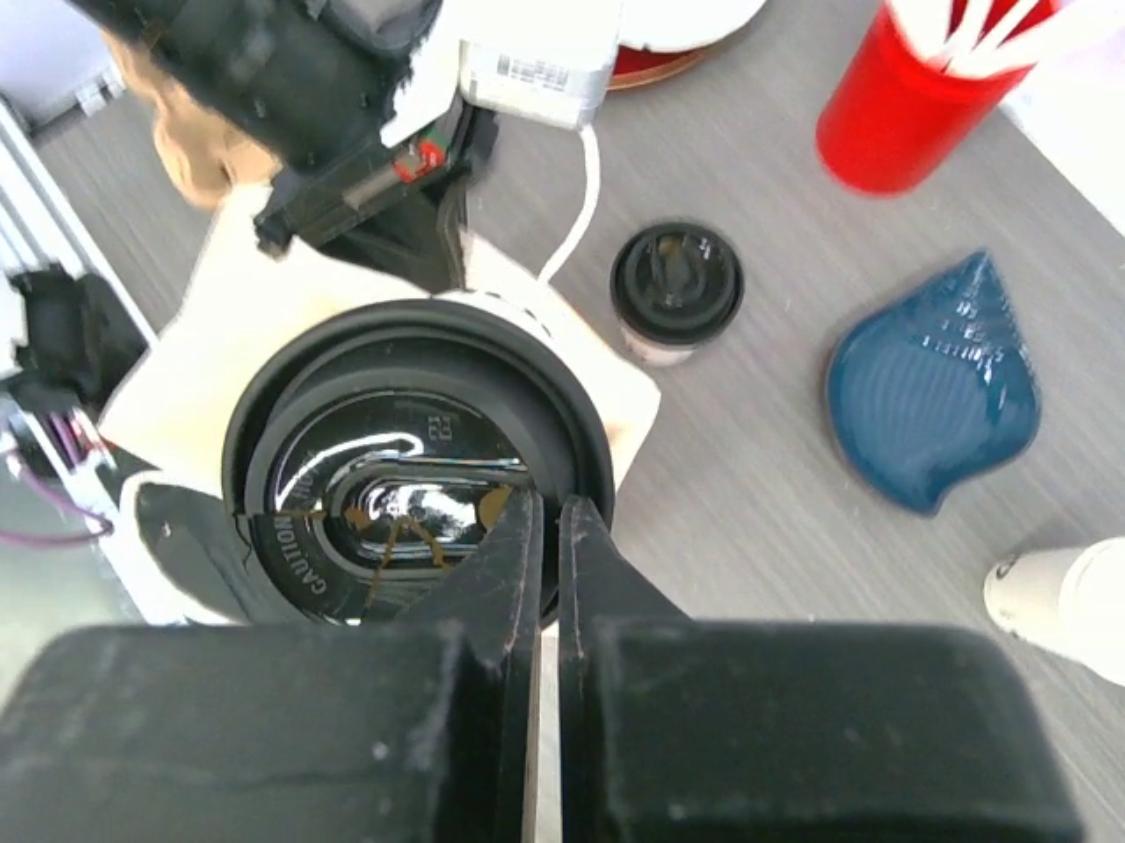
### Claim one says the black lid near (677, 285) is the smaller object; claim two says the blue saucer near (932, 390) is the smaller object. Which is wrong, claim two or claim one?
claim two

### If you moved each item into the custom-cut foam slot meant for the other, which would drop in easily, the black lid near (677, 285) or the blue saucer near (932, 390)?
the black lid

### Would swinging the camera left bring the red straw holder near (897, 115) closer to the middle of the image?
no

